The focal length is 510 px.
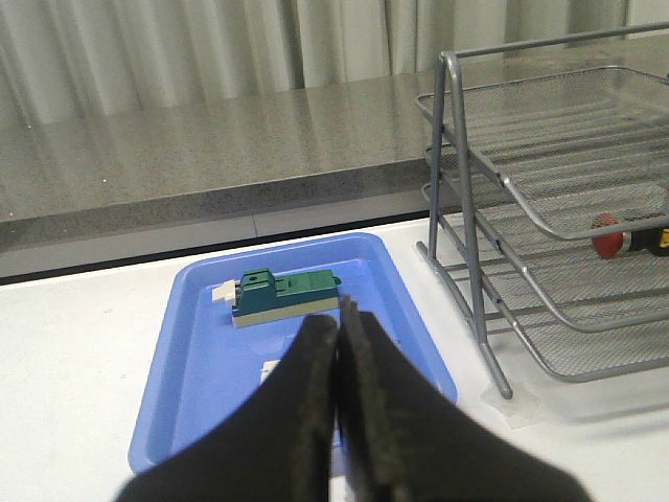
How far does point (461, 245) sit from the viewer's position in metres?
0.533

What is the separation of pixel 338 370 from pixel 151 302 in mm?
587

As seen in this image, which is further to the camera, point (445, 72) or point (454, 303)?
point (454, 303)

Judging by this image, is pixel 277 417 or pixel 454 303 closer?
pixel 277 417

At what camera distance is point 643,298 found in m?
0.502

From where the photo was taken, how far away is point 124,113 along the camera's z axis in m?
1.249

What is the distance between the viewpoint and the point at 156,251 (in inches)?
29.47

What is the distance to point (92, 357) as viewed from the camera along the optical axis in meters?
0.563

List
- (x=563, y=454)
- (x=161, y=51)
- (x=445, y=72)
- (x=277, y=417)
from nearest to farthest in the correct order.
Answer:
(x=277, y=417) < (x=563, y=454) < (x=445, y=72) < (x=161, y=51)

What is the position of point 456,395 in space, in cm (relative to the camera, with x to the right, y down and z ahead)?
(9.7, 13.4, 41.1)

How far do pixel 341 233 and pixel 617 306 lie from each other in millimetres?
359

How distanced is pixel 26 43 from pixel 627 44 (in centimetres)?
133.6

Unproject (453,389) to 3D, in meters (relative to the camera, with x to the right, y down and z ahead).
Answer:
(0.095, 0.131, 0.416)

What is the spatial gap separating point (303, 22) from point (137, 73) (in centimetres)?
41.6

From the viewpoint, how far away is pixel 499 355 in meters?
0.491

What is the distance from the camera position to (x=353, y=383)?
0.300 feet

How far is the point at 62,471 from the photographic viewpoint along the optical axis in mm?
433
